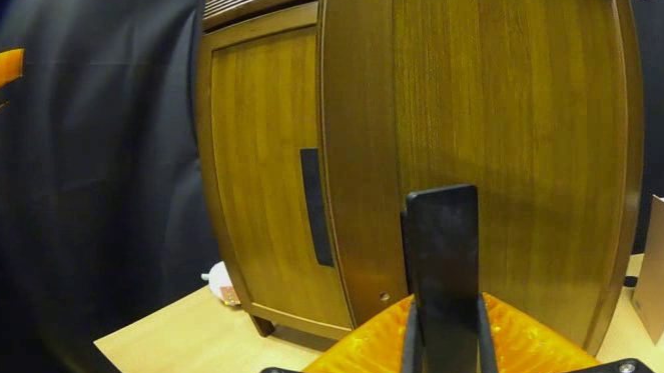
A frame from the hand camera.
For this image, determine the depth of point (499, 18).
The camera is 15.6cm from point (499, 18).
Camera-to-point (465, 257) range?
Roughly 13.6cm.
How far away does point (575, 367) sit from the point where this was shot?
6.2cm, roughly.
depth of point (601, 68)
Its depth is about 18.5cm.
